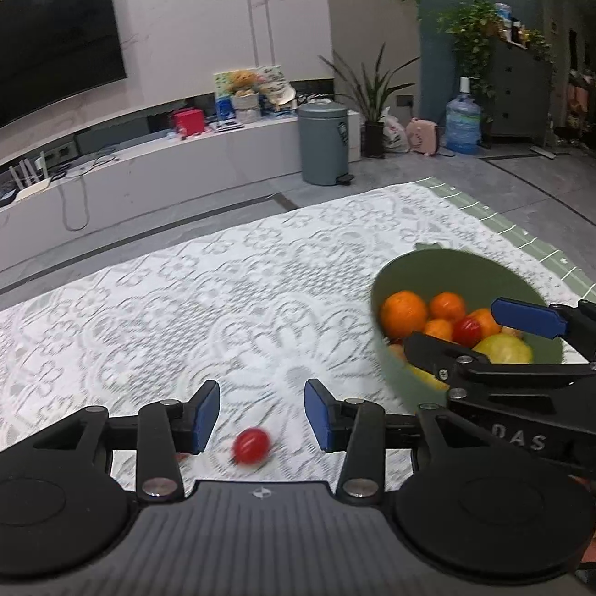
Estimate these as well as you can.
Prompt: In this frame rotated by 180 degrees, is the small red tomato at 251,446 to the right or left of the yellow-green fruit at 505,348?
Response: right

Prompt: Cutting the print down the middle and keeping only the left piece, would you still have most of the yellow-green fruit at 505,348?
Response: no

